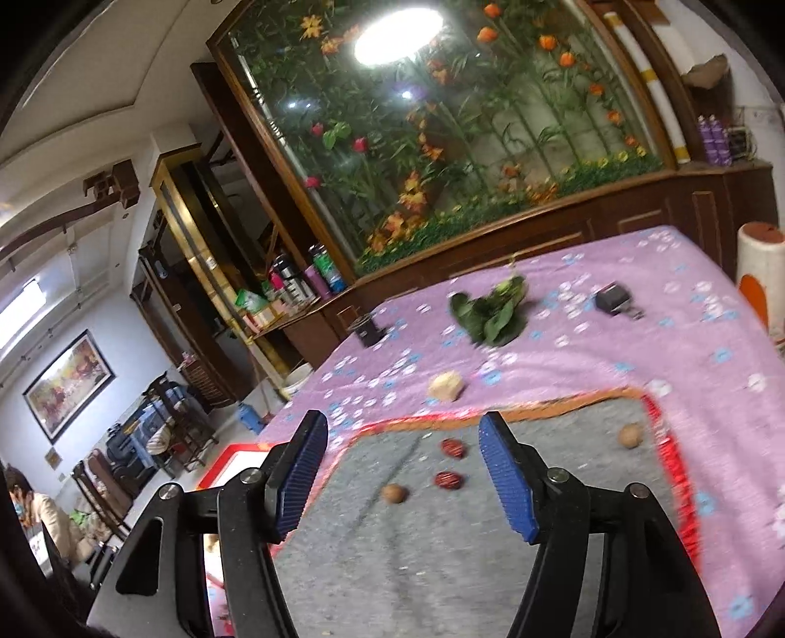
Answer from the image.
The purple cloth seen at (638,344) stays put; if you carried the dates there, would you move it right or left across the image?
right
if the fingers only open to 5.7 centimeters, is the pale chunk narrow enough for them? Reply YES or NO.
YES
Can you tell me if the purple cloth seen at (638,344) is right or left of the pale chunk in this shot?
right
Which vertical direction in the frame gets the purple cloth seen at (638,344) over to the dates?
down
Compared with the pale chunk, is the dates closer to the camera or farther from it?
closer
